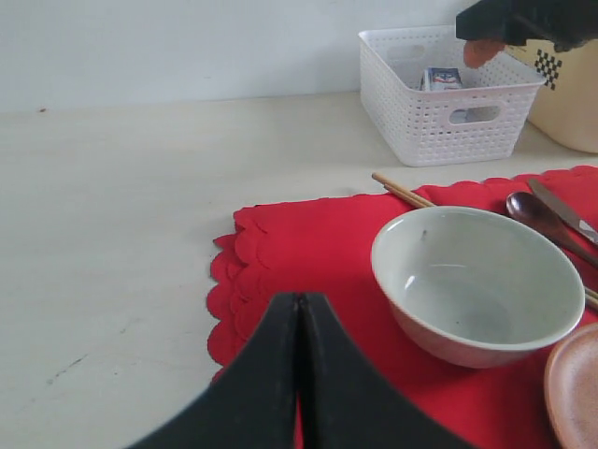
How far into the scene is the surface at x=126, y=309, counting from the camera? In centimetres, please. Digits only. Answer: 34.7
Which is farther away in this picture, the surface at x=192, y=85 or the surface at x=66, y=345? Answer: surface at x=192, y=85
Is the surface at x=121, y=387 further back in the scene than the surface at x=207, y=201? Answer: no
